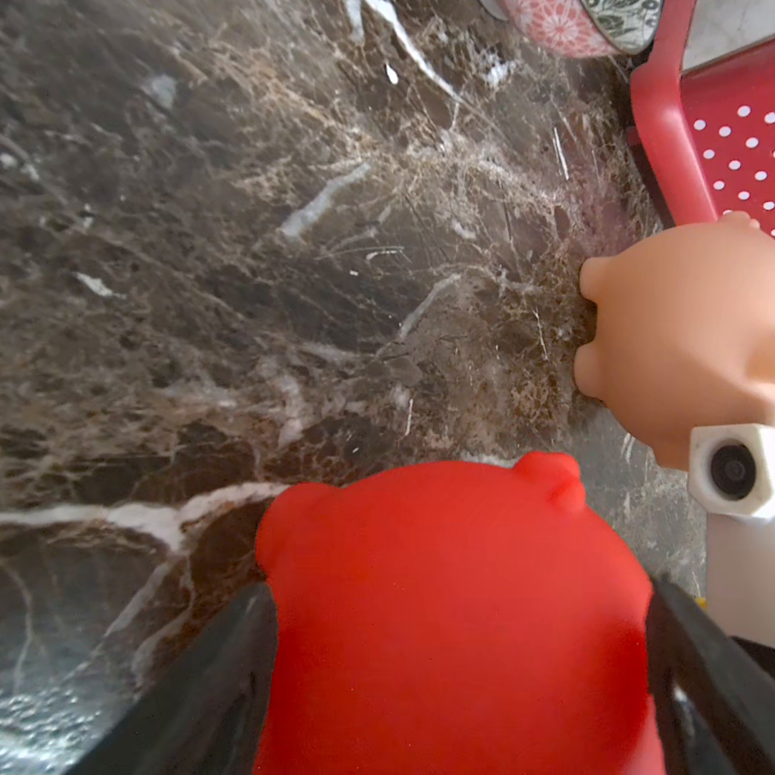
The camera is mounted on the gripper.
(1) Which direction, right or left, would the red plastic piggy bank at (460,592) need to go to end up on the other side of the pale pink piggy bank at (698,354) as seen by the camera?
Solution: right
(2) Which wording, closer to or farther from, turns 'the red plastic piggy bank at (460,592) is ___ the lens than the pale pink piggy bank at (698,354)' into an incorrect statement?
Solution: farther from
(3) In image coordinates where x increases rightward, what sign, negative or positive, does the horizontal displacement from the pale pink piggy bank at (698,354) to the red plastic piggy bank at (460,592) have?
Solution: negative
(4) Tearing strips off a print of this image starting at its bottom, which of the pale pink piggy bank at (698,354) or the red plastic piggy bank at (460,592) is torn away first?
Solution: the red plastic piggy bank
